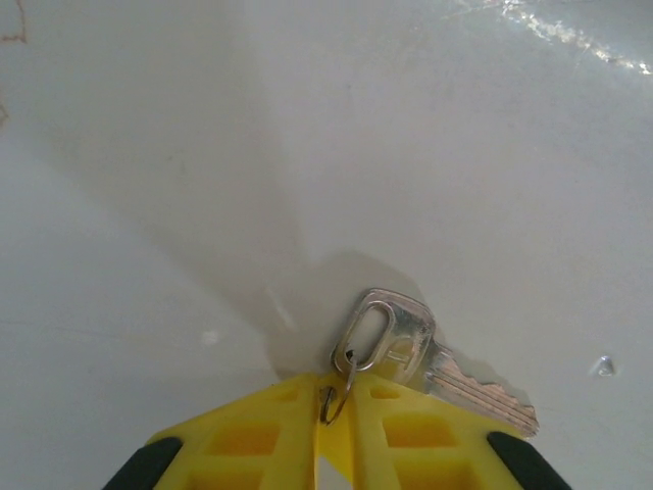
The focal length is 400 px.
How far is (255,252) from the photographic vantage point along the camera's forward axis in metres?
0.095

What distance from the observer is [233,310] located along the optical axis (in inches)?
3.81

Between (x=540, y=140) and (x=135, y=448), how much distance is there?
0.124 m

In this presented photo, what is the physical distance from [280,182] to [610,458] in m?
0.103

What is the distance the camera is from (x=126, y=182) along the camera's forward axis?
9.5 cm

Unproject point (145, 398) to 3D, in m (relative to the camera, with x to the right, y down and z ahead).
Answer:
(-0.046, 0.039, 0.100)

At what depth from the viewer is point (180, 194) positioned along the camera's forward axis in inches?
3.73

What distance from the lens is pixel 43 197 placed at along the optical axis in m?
0.097

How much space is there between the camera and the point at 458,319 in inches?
3.71

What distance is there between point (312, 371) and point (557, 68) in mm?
89

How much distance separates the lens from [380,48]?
89mm

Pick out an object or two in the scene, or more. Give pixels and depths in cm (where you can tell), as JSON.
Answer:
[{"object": "silver key", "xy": [408, 347], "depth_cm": 9.4}, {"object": "small ring", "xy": [329, 398]}]

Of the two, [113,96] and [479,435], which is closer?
[479,435]

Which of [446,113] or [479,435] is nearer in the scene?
[479,435]

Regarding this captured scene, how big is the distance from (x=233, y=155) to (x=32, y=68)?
0.171 feet

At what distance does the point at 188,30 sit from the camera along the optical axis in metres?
0.091

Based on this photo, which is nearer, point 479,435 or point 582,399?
point 479,435

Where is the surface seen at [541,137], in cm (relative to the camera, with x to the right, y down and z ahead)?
(4.8, -2.4, 8.9)
